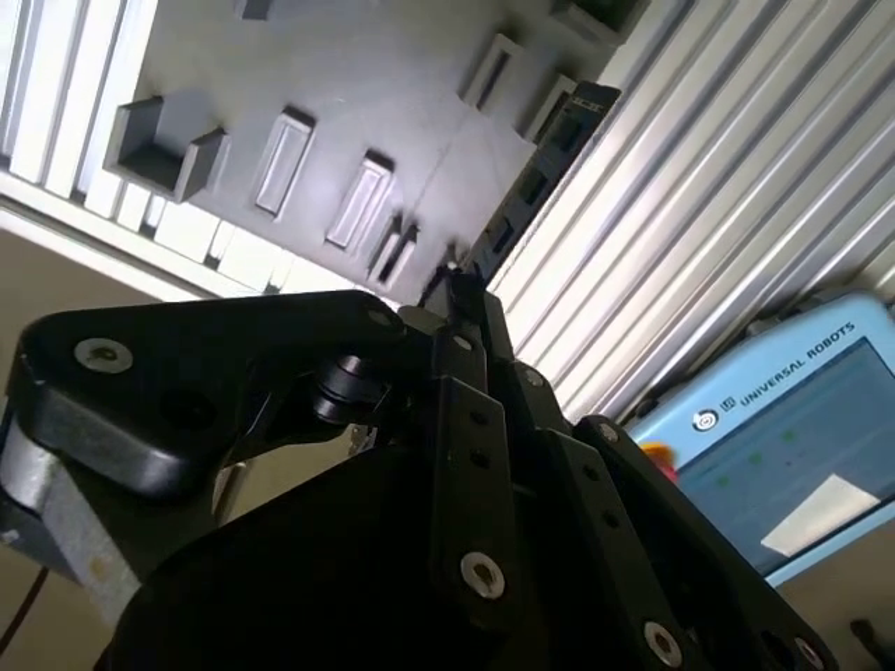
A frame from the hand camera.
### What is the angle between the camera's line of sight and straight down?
30 degrees.

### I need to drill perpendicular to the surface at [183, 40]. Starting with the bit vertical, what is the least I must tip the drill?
3 degrees.

